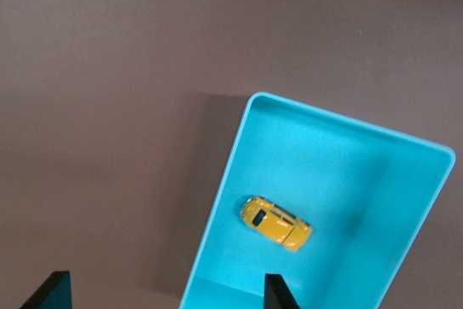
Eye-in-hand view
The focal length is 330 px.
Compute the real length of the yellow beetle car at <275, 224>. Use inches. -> Roughly 4.0in.
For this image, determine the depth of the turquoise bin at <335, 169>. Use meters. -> The camera is 0.476m from the turquoise bin at <335, 169>.
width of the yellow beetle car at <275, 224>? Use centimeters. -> I'd estimate 4.5cm.
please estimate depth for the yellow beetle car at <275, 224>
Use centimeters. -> 46.7cm.
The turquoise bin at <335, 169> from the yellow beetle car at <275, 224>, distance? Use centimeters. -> Somewhere around 11.8cm.
